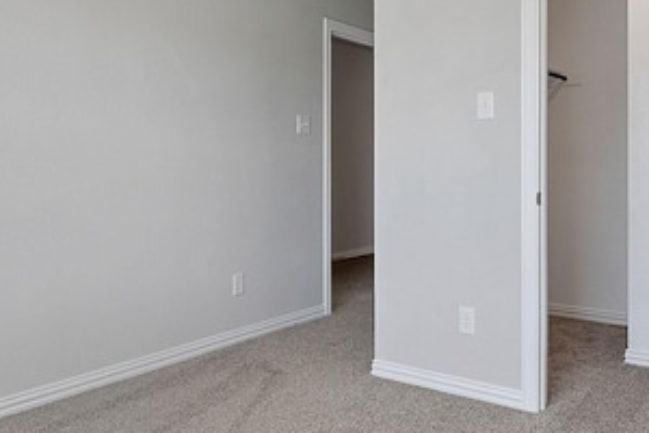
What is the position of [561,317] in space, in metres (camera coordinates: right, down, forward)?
(1.63, 0.68, 4.61)

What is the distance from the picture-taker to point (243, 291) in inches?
156

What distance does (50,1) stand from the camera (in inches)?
113

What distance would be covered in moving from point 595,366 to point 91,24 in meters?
3.01

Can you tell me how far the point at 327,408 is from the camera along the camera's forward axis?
2.90 metres

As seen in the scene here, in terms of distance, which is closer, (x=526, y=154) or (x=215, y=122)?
(x=526, y=154)

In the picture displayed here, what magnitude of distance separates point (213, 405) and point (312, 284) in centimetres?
165

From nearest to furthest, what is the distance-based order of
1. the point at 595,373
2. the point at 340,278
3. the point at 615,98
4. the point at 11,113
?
the point at 11,113
the point at 595,373
the point at 615,98
the point at 340,278

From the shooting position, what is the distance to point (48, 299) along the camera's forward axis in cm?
297

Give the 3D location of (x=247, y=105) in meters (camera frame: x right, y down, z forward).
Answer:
(-0.46, -0.68, 3.92)

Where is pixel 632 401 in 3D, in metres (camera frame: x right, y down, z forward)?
(1.34, 0.79, 2.94)

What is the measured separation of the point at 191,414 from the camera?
283 centimetres

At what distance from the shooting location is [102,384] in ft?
10.5

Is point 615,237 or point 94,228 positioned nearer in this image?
point 94,228

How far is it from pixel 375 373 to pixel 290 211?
4.36ft

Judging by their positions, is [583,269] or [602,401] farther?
[583,269]

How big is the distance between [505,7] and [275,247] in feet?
6.78

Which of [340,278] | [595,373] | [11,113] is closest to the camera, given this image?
[11,113]

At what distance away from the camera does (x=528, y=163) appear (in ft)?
9.18

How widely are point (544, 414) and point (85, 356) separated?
6.70 ft

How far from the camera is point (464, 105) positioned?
117 inches

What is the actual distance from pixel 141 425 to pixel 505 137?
192 centimetres

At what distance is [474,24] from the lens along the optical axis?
2.91 meters
